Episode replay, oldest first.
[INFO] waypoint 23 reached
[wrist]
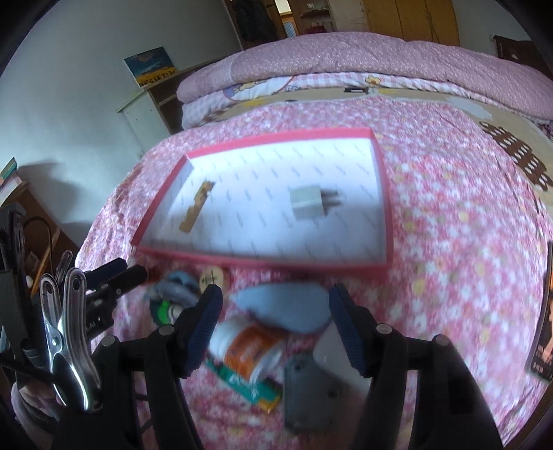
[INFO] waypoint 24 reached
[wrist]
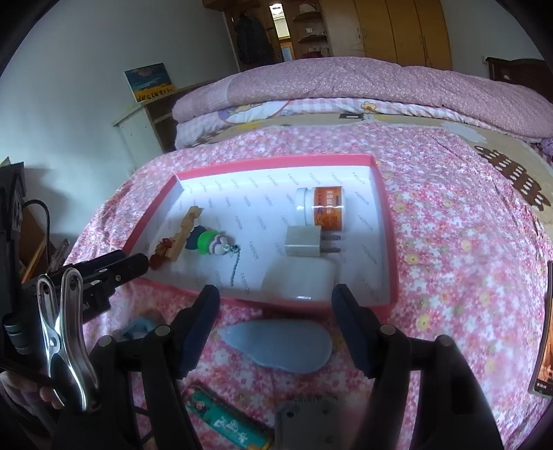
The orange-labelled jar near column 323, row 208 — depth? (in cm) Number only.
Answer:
17.0
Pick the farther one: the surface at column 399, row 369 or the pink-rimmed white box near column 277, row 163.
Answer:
pink-rimmed white box near column 277, row 163
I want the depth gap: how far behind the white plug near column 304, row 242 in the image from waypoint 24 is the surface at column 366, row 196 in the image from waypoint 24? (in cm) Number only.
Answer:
4.9
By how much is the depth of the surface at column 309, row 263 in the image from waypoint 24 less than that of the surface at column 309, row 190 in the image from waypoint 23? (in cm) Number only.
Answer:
2.9
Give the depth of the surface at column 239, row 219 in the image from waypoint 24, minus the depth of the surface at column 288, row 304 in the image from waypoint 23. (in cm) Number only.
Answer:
7.9
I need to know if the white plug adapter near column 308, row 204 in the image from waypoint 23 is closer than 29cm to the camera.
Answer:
Yes.
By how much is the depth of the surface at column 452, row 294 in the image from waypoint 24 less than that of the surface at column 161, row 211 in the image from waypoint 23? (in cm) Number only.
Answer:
14.1
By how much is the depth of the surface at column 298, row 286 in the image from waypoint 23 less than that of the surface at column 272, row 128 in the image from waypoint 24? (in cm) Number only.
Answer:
27.2
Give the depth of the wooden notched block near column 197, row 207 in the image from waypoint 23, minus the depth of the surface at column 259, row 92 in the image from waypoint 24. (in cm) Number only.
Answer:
-35.0
